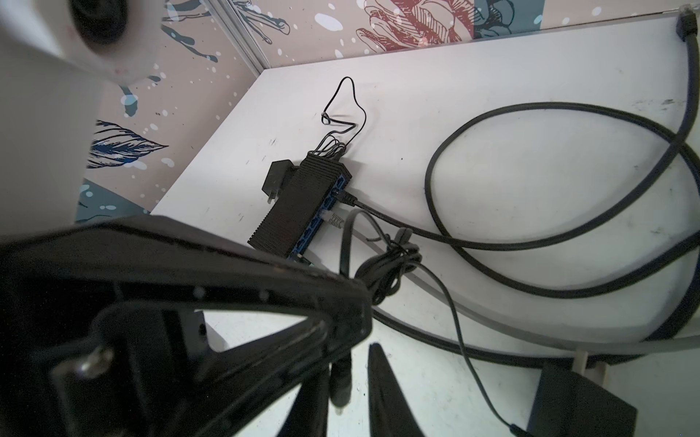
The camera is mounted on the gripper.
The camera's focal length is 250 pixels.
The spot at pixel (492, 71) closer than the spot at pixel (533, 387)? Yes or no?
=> No.
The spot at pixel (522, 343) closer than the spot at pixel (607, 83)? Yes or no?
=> Yes.
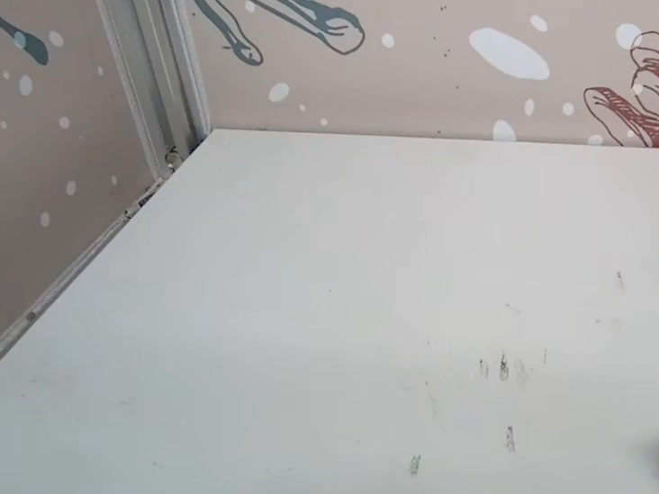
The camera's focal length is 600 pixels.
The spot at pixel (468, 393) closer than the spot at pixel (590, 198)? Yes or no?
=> Yes.
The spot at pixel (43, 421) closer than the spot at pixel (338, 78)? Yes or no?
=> Yes.
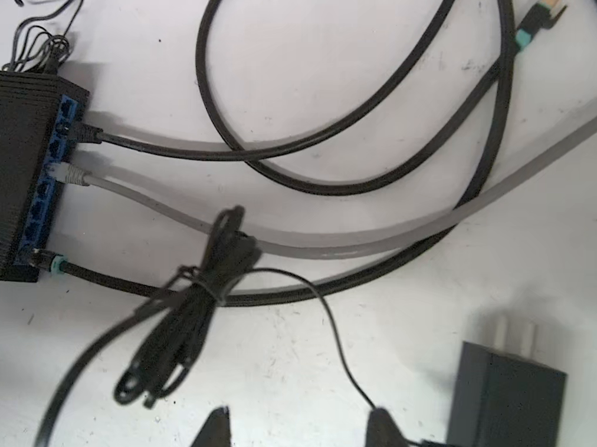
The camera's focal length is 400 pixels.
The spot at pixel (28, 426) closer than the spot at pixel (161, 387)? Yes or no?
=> No.
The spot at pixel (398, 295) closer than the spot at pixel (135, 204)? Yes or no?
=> Yes.
